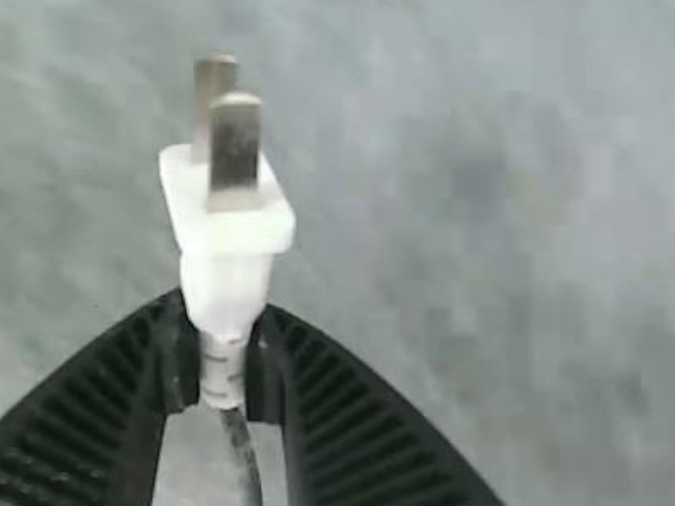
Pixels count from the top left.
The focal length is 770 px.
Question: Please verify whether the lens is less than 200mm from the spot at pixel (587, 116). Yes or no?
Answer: yes

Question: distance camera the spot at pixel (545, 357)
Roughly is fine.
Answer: 189mm

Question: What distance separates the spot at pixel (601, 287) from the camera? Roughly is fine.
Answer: 177mm

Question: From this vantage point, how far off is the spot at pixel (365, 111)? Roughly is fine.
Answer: 162mm

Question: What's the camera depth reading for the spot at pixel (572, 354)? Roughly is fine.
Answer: 187mm

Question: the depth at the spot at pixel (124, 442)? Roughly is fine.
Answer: 96mm

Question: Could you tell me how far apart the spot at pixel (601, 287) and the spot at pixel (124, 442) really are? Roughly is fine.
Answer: 118mm

